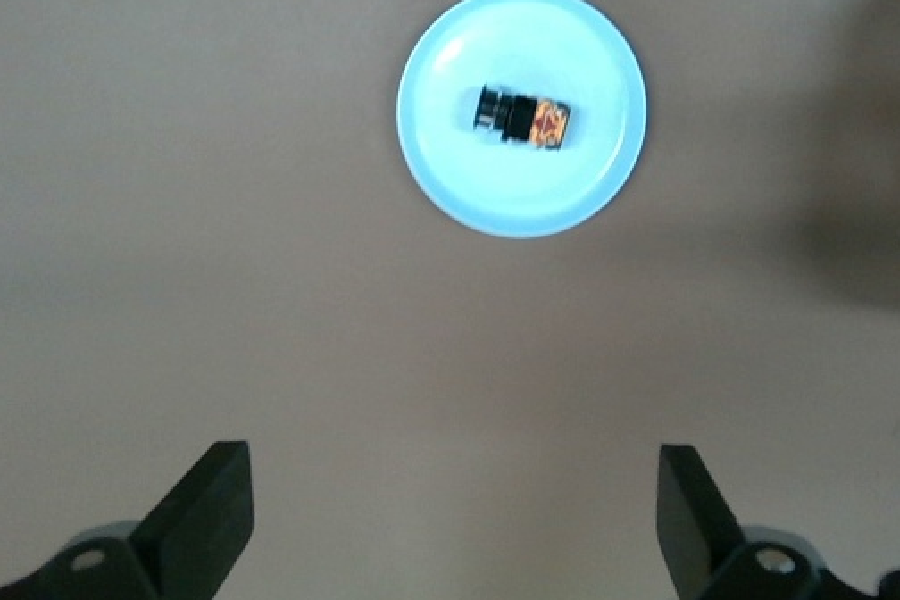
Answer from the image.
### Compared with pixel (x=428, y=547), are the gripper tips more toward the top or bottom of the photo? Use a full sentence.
The gripper tips are closer to the top edge than pixel (x=428, y=547).

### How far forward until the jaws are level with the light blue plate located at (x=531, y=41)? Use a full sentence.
Measured along the approach axis, the fingertips are short of the light blue plate located at (x=531, y=41) by 365 millimetres.

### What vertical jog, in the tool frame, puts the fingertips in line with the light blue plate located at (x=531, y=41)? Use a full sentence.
In the tool frame, the light blue plate located at (x=531, y=41)'s up/down displacement from the approach line is 163 millimetres up.

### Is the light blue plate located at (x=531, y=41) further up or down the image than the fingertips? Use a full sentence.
In the image, the light blue plate located at (x=531, y=41) appears further up.

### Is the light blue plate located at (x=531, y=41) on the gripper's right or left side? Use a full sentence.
Horizontally, the light blue plate located at (x=531, y=41) is offset from the gripper to the right.

